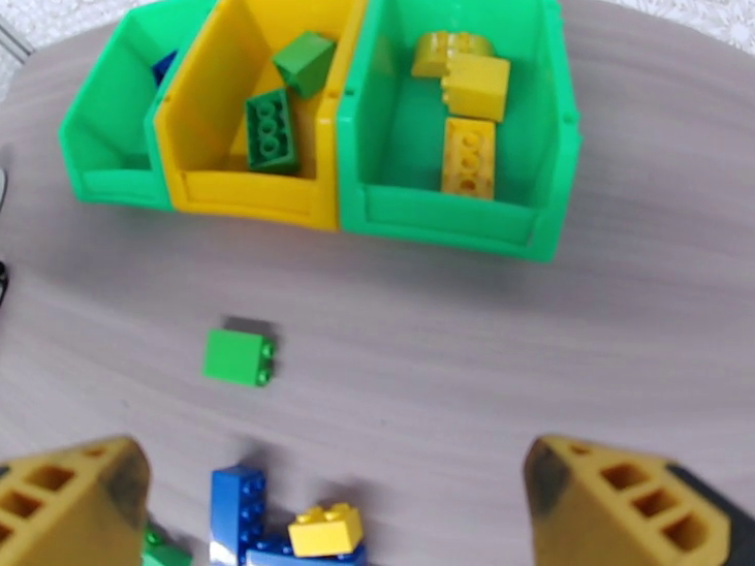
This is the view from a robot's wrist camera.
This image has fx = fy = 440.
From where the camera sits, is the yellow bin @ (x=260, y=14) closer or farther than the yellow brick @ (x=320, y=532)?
farther
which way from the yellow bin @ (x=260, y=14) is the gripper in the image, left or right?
right
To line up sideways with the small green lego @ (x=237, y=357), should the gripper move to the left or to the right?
left
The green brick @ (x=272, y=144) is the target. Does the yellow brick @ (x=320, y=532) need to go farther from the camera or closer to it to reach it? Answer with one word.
farther
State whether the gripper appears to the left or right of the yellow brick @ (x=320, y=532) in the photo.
right
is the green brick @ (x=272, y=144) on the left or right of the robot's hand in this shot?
left
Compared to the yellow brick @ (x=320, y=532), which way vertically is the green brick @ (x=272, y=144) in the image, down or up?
up
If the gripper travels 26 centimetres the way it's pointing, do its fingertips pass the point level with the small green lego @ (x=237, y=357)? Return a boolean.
true
